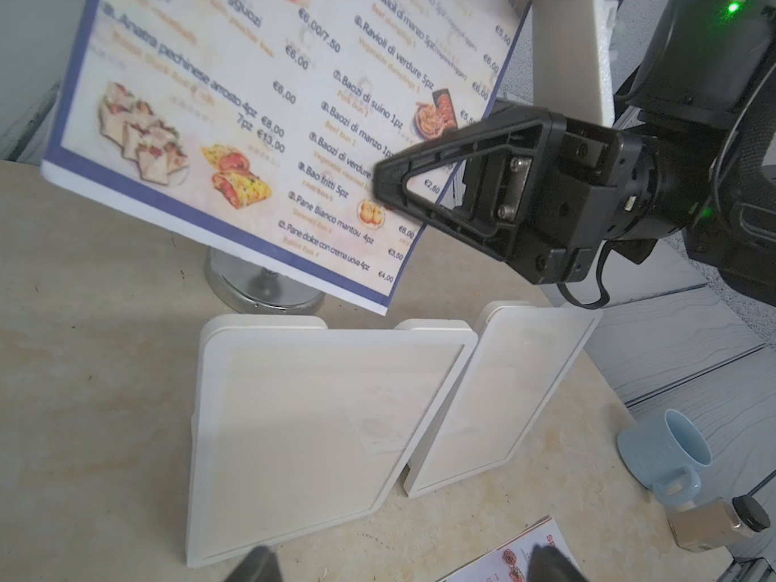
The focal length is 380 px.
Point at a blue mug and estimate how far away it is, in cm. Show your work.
Position in the image: (665, 451)
Edge pixels: (636, 478), (702, 435)
Apparent size = sqrt((702 - 636)**2 + (478 - 435)**2) = 79 px
Real size ~ 12.3 cm
Distance from the camera = focal length * real size / apparent size = 380 * 12.3 / 79 = 59.2 cm
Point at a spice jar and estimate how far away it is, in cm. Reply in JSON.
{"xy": [717, 524], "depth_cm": 50.5}
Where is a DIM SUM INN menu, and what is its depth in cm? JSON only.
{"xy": [239, 95], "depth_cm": 13.5}
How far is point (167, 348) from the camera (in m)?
0.376
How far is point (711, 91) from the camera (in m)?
0.184
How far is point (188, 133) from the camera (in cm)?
13.2
